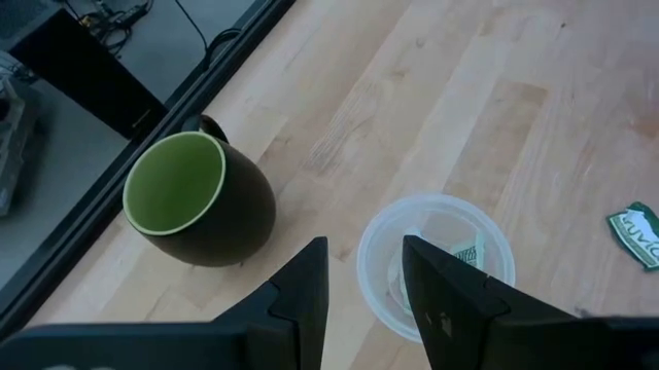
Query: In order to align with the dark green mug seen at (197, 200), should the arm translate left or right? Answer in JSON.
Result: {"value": "left"}
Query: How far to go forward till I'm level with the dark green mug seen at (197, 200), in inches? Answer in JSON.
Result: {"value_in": 6.6}
